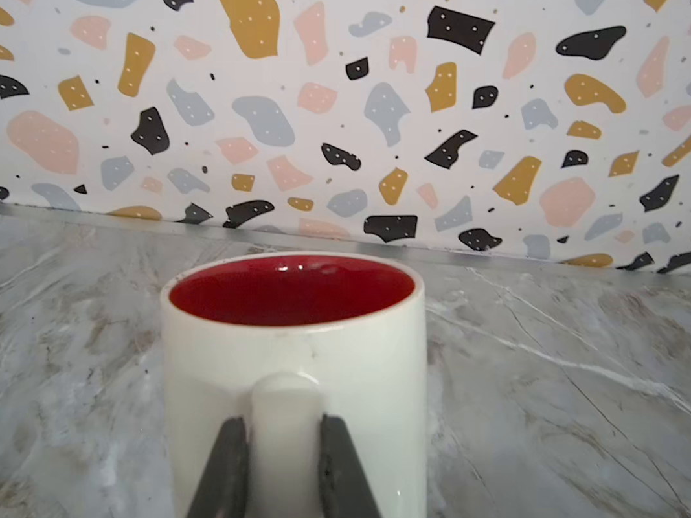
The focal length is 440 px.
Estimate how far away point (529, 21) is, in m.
0.332
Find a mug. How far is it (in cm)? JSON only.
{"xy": [292, 335], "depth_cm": 10.0}
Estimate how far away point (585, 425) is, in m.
0.329
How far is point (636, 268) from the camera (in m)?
0.502
